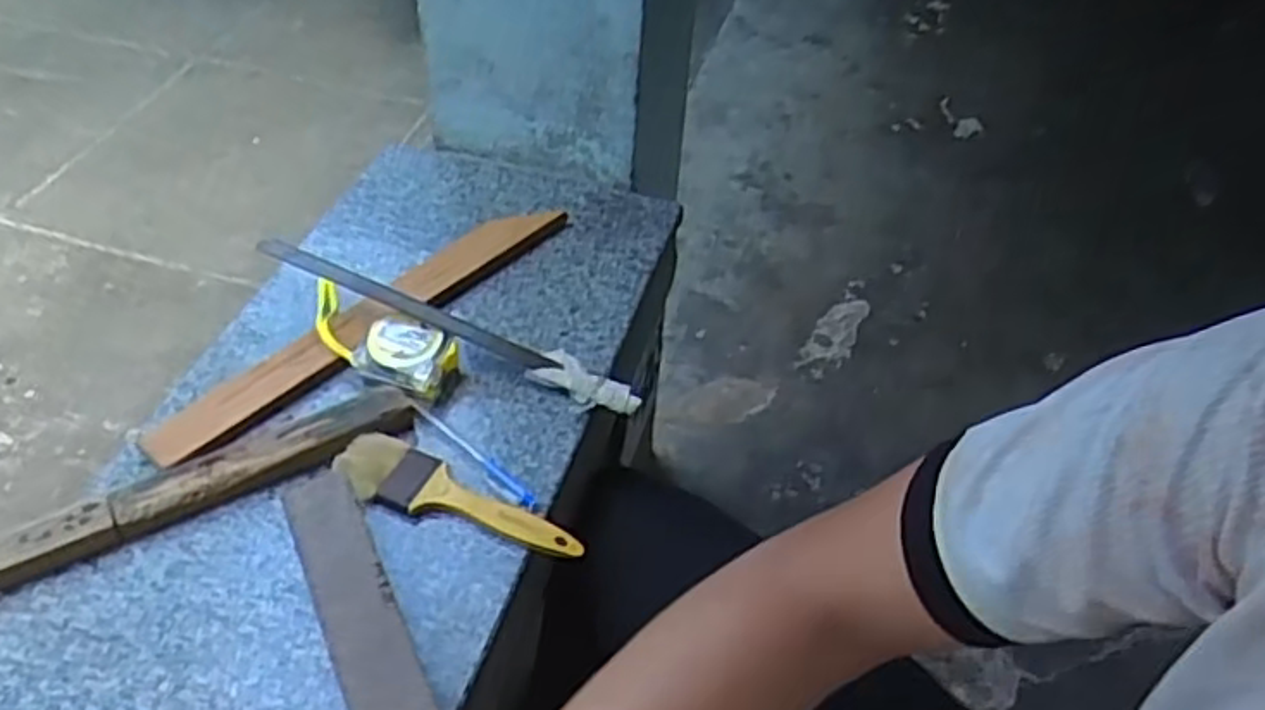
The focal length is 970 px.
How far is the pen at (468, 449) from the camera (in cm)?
68.2
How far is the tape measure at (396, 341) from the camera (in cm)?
75.1
